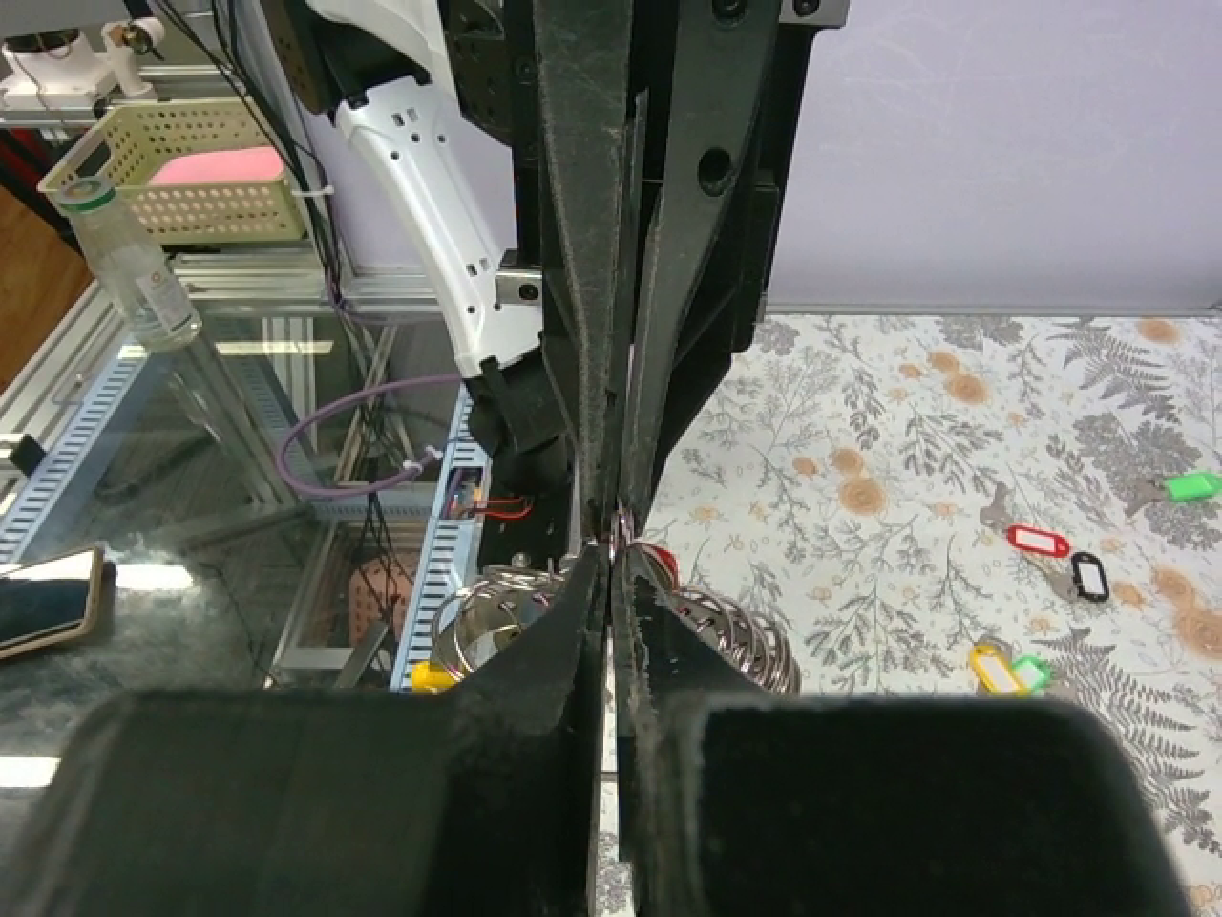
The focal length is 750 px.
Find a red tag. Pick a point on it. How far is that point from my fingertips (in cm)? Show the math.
Where the fingertips would meet: pixel (614, 560), depth ≈ 14.9 cm
Red tag: pixel (1028, 539), depth ≈ 60.3 cm
Forward = object depth − fingertip depth = 60.3 − 14.9 = 45.4 cm
Right of the fingertips ≈ 33.4 cm
Down from the fingertips ≈ 4.0 cm
Straight-line distance = √(forward² + right² + down²) = √(45.4² + 33.4² + 4.0²) = 56.5 cm
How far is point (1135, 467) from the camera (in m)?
0.65
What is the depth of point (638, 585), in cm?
11.9
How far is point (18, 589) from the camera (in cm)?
57.8
